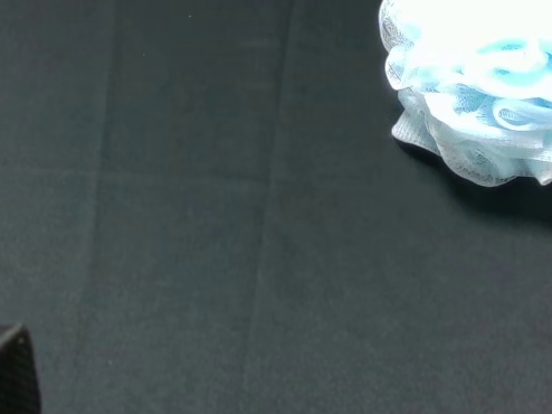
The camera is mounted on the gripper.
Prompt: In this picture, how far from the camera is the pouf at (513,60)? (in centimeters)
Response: 34 cm.

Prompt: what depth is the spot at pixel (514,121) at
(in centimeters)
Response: 35 cm.

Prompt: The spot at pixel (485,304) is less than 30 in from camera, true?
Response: Yep.

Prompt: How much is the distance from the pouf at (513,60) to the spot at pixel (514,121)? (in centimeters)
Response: 3 cm.

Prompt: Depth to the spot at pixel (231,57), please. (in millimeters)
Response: 452 mm.

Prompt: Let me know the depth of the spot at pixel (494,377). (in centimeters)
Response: 35 cm.

